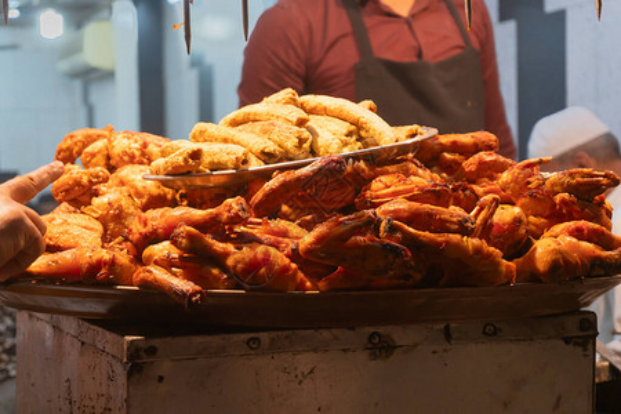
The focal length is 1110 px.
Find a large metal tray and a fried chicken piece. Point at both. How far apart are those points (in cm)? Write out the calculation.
Large metal tray: pixel (289, 166), depth ~ 156.0 cm
Fried chicken piece: pixel (244, 261), depth ~ 138.8 cm
Difference across the image ~ 13.6 cm
Depth difference = 156.0 - 138.8 = 17.2 cm
Straight-line distance = sqrt(difference across the image**2 + depth difference**2) = sqrt(13.6**2 + 17.2**2) = 21.9 cm
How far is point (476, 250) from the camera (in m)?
1.407
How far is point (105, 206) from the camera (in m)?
1.642
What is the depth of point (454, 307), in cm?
143.2
